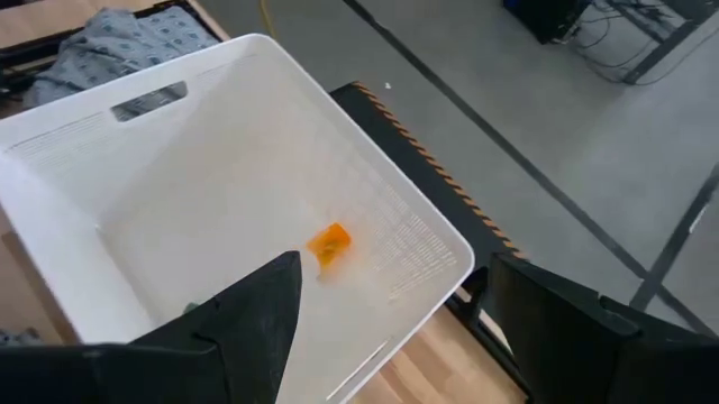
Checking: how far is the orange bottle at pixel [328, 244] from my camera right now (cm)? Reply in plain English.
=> The distance between the lens and the orange bottle at pixel [328, 244] is 53 cm.
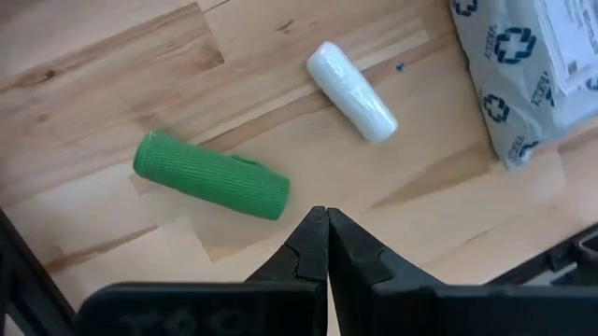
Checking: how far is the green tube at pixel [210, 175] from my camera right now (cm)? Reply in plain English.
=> The distance between the lens and the green tube at pixel [210, 175] is 20 cm.
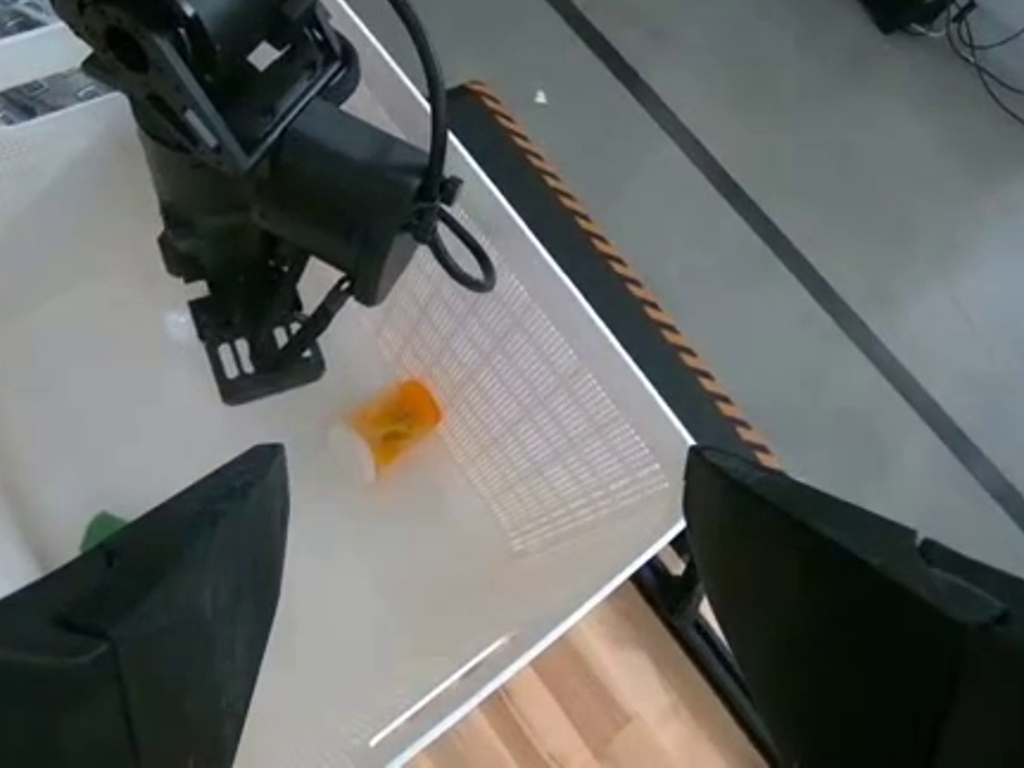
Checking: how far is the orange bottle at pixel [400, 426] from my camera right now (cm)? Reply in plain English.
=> The distance between the lens and the orange bottle at pixel [400, 426] is 53 cm.
